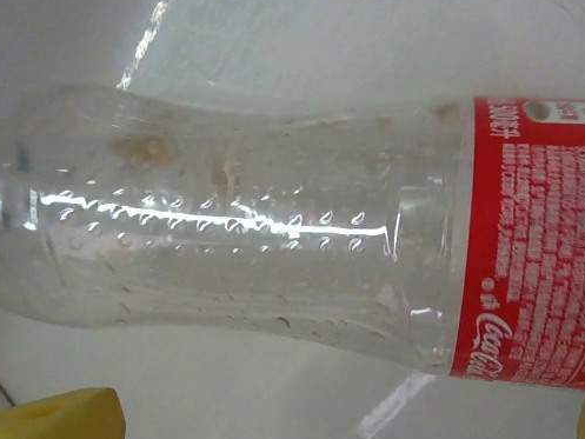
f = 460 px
Camera frame vertical offset sign from the tool axis for the red-labelled bottle seen at (x=324, y=237) ... up
range to the red-labelled bottle seen at (x=324, y=237) ... 9 cm
